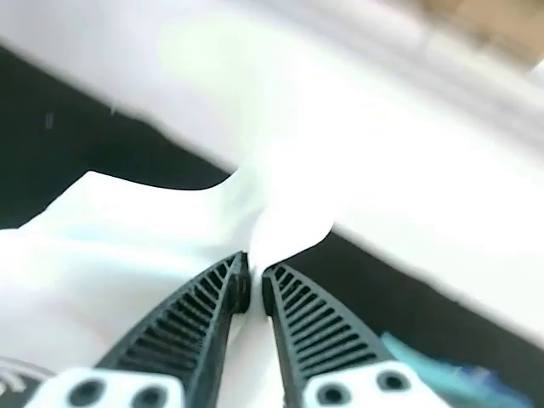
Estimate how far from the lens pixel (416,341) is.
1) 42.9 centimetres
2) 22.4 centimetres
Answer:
1
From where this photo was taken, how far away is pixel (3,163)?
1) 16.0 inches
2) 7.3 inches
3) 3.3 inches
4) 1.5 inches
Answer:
1
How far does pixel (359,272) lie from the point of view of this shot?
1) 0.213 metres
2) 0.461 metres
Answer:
2
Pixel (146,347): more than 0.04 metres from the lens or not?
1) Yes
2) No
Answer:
1
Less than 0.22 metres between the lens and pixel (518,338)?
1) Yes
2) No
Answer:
2
